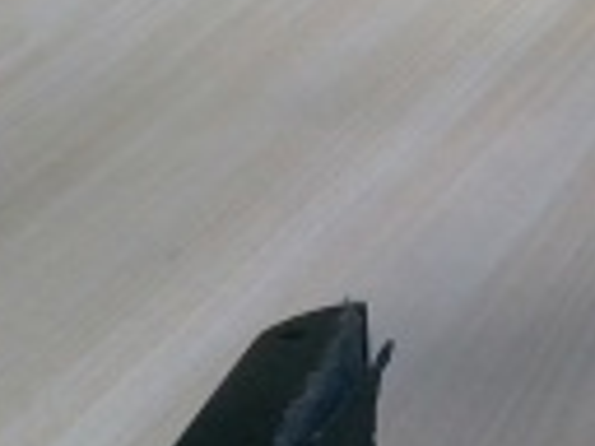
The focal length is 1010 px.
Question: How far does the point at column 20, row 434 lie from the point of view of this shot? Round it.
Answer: 18 centimetres

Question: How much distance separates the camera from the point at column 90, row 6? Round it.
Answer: 26 centimetres

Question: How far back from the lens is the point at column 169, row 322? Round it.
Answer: 19 centimetres

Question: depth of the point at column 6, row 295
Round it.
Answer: 20 centimetres

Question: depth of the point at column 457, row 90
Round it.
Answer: 23 centimetres

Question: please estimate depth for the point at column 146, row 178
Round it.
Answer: 22 centimetres

